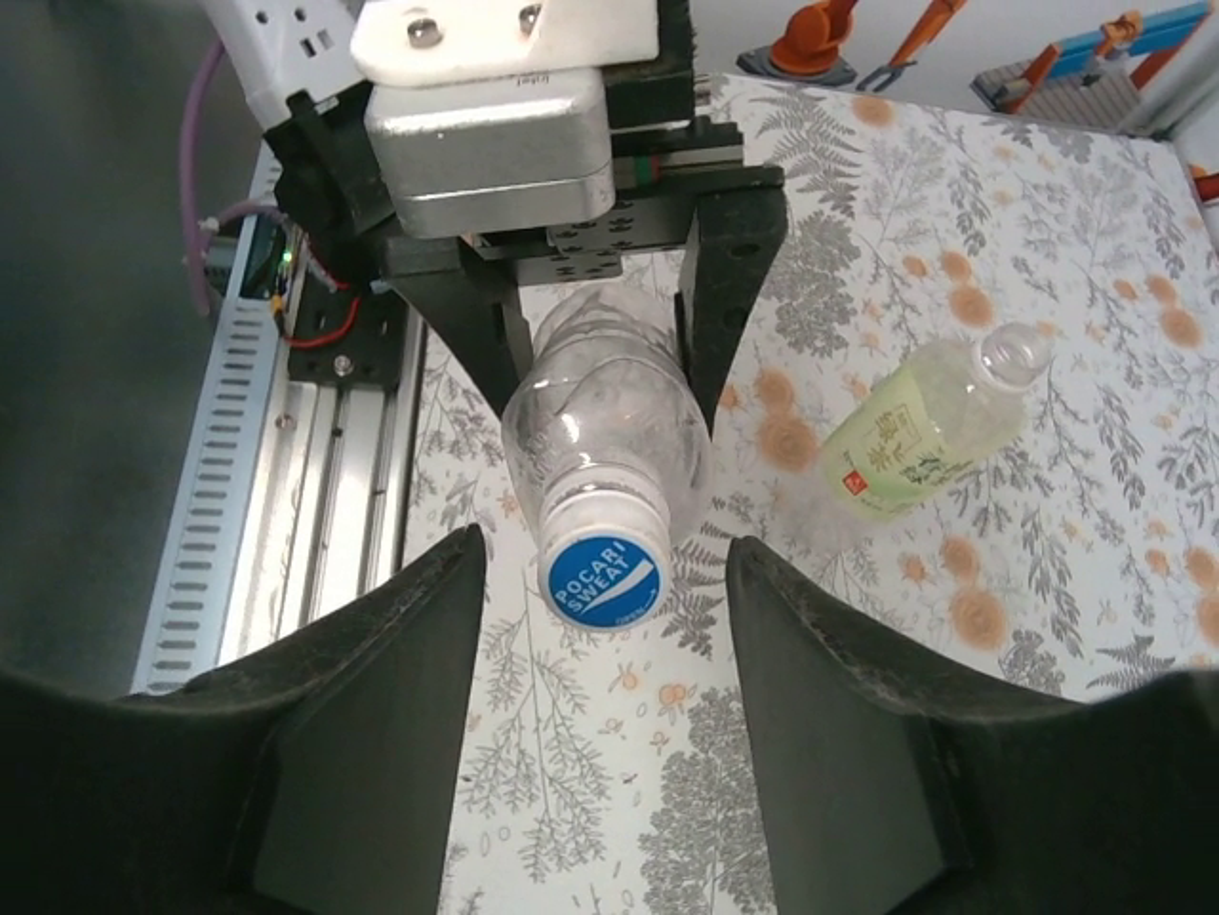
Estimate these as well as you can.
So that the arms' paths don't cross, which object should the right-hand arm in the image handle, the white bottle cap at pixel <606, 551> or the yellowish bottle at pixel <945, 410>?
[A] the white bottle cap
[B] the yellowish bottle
B
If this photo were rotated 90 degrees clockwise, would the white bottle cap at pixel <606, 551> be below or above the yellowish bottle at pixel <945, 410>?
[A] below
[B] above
B
